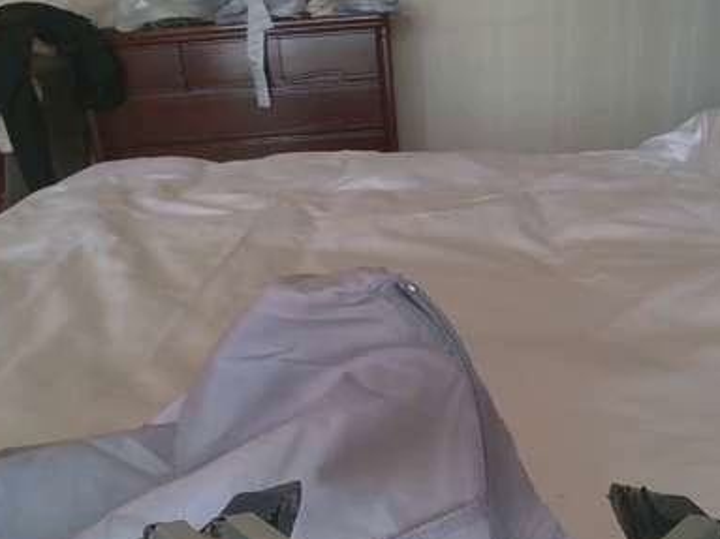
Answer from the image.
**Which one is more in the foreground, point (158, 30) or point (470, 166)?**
point (470, 166)

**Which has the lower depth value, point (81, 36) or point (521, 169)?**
point (521, 169)

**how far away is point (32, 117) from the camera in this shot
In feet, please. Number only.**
8.5

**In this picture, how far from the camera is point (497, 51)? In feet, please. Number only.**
10.6

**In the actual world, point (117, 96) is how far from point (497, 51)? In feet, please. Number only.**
5.1

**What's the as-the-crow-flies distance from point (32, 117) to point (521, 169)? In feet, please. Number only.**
6.4

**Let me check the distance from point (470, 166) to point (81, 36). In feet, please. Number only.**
6.5

